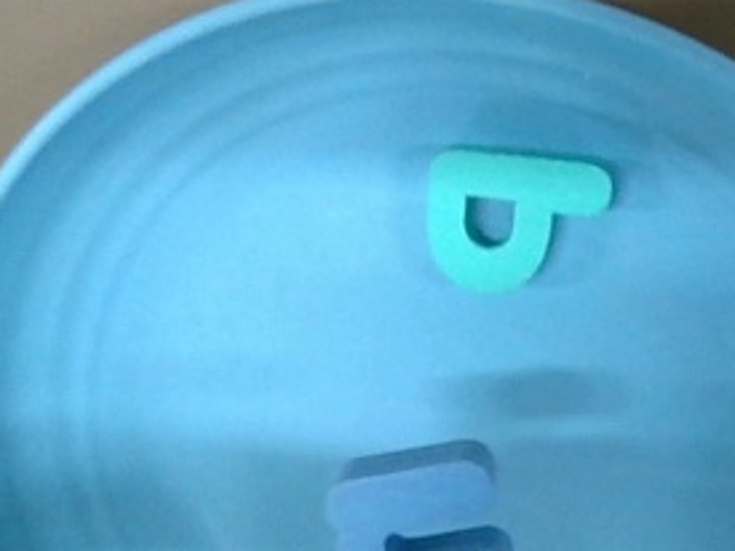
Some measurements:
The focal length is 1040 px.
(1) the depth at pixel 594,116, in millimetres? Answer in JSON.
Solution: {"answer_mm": 163}
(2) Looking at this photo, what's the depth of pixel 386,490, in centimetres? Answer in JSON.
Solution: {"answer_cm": 14.5}
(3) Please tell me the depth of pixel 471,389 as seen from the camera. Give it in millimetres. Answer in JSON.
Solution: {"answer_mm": 191}
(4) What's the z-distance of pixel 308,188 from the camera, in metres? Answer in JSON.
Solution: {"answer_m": 0.185}
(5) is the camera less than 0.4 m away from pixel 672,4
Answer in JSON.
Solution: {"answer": true}
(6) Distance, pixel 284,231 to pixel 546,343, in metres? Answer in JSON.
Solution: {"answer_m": 0.051}
